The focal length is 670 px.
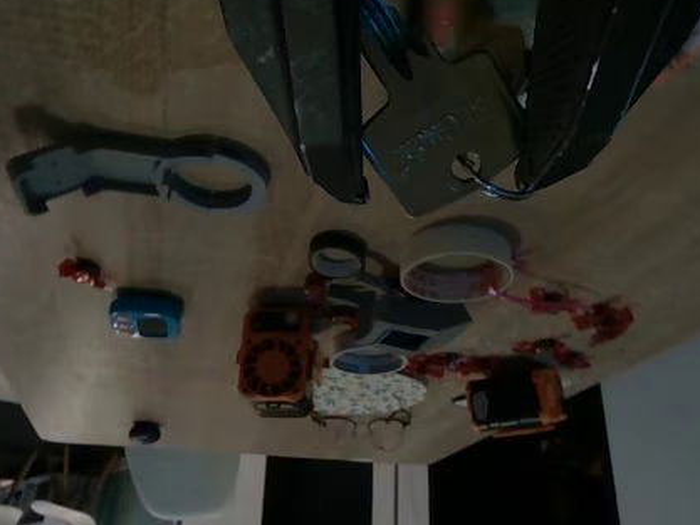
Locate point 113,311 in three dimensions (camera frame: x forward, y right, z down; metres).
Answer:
(0.549, -0.190, 0.039)

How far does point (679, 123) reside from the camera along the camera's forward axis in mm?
356

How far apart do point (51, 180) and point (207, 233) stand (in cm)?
11.5

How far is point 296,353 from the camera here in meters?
0.55

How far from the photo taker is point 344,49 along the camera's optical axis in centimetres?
7.4

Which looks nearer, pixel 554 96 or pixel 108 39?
pixel 554 96

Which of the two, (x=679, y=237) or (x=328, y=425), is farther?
(x=328, y=425)

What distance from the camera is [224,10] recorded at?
73 mm

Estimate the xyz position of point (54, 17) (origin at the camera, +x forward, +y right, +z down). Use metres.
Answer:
(0.305, -0.131, -0.109)

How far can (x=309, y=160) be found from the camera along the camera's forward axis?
0.09 metres

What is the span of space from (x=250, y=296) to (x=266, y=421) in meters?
0.39

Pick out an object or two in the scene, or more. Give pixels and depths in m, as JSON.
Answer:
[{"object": "silver key", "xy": [427, 133], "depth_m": 0.105}]

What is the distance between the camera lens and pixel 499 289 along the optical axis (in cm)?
49.1

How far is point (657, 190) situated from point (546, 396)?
0.994 ft

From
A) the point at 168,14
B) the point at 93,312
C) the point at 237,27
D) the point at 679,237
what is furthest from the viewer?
the point at 93,312

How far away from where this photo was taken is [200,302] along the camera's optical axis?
57.2 centimetres

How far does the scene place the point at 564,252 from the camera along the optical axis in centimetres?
48.5

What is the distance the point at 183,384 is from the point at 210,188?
1.364ft
